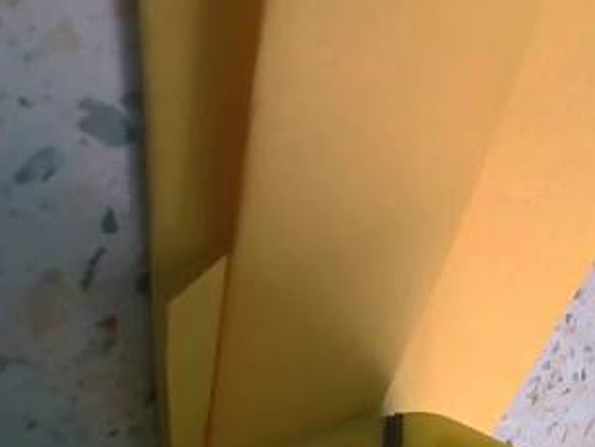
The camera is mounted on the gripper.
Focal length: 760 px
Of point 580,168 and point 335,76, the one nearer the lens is point 335,76.
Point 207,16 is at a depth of 2.5 inches.
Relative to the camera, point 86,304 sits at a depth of 2.6 inches.
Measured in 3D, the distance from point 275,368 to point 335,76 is 1.2 inches.
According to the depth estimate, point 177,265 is 2.7 inches from the camera.
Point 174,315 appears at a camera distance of 2.7 inches.
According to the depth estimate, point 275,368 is 3.1 inches from the camera.
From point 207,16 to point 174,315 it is 1.0 inches.
